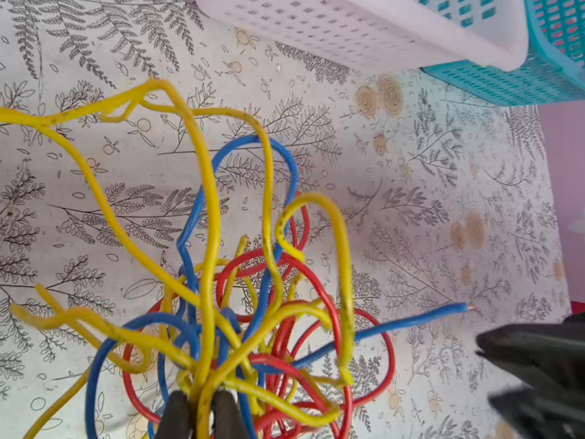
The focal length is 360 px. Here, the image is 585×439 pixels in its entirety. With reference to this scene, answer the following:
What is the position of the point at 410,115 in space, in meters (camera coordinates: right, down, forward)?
(0.114, -0.100, 0.410)

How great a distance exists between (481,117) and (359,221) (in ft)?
0.913

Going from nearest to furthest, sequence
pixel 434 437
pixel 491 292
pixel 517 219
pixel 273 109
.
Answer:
pixel 273 109 → pixel 434 437 → pixel 491 292 → pixel 517 219

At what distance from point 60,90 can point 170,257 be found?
0.357ft

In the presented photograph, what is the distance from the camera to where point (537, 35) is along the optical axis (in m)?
0.333

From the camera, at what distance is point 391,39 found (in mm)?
268

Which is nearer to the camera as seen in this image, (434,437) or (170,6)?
(170,6)

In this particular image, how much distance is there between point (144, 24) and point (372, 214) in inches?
9.35

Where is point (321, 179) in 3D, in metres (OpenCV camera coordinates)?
(0.019, -0.030, 0.309)

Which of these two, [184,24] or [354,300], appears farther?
[354,300]

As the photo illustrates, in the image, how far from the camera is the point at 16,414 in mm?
148

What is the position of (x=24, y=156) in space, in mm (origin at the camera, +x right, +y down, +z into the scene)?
(-136, -30, 157)

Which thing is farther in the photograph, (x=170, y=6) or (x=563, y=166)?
(x=563, y=166)

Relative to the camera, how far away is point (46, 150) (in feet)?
0.541

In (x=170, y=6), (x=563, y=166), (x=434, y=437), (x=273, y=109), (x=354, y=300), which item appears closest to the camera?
(x=170, y=6)

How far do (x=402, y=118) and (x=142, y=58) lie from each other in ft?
0.895

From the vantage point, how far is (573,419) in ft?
0.418

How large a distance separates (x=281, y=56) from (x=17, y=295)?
243 millimetres

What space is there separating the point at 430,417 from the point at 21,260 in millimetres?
363

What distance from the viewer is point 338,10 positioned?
22.1 cm

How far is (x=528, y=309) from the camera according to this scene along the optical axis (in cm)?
53.9

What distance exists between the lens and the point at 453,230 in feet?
1.440

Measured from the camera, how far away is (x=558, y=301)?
60.8cm
